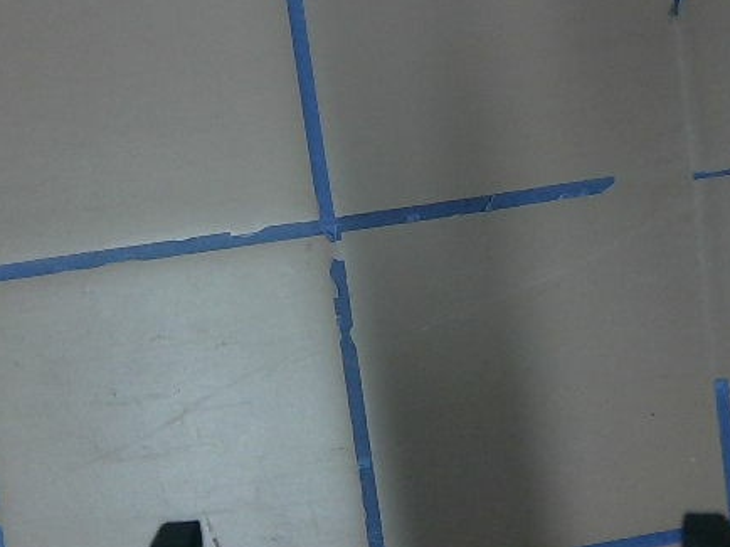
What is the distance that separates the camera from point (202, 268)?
0.50 m

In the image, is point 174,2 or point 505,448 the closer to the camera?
point 174,2

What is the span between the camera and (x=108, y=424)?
0.50 meters

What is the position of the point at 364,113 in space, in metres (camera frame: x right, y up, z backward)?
(-0.001, 0.101, -0.491)

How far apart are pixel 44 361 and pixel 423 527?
0.873 ft

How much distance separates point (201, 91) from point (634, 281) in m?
0.30

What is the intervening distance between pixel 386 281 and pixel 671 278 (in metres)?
0.19

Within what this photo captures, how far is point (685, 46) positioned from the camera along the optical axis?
494 millimetres

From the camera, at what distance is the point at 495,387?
51.0 centimetres

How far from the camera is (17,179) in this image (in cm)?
48.7

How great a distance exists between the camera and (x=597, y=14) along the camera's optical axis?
49.0cm

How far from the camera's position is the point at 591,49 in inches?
19.37

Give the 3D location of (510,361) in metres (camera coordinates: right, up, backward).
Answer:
(0.095, -0.057, -0.509)

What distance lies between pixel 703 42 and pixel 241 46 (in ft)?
0.97

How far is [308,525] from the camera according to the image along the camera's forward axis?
0.51m

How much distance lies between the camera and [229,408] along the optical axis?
0.51m

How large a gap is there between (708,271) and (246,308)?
302 millimetres

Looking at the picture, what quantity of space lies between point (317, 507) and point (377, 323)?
12.6 centimetres

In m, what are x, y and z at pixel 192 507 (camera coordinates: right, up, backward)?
(-0.111, -0.151, -0.510)
